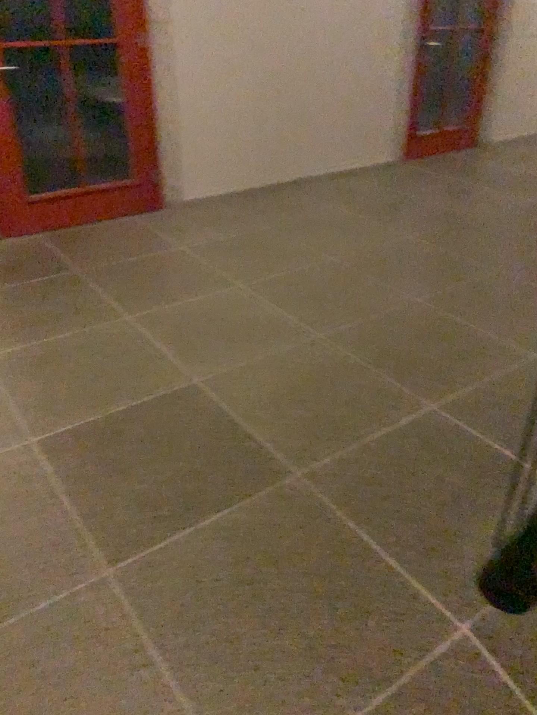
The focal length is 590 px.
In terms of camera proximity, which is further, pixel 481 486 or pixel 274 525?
pixel 481 486

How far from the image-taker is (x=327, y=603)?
157cm

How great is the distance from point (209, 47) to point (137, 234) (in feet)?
4.53

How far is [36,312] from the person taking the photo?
298cm

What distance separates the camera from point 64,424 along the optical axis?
2.21 meters

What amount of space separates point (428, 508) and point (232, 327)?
1357 millimetres

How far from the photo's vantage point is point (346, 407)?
2.32 m

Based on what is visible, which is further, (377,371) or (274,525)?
(377,371)

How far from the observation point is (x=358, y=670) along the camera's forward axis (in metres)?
1.41

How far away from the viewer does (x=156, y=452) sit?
2088 mm

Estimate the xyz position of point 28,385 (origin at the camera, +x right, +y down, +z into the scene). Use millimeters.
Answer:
(-975, 146, 2422)

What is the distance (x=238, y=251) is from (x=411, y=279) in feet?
3.53

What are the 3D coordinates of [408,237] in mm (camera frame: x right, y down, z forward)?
(936, -747, 3947)

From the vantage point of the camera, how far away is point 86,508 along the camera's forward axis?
72.9 inches

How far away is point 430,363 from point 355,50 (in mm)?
3373

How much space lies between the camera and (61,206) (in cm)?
395

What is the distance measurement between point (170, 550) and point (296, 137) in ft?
12.6

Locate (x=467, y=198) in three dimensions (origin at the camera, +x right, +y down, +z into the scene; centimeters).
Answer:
(159, -120, 472)

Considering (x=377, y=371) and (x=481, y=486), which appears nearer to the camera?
(x=481, y=486)

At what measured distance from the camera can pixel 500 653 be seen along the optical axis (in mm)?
1454

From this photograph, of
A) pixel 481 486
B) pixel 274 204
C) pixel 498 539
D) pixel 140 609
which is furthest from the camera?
pixel 274 204

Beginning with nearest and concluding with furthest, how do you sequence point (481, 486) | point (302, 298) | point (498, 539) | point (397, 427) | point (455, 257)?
1. point (498, 539)
2. point (481, 486)
3. point (397, 427)
4. point (302, 298)
5. point (455, 257)

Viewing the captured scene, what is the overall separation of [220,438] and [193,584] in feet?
2.06
